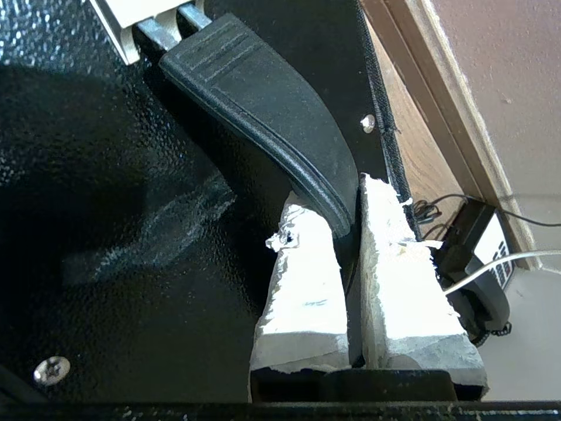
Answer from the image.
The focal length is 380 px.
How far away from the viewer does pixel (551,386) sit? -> approx. 21.8in
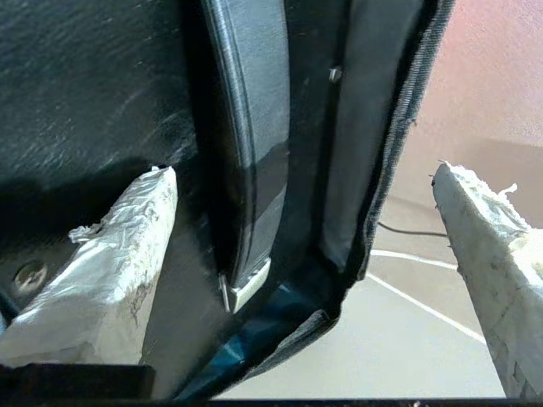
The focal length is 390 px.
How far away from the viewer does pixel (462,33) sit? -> approx. 13.4in
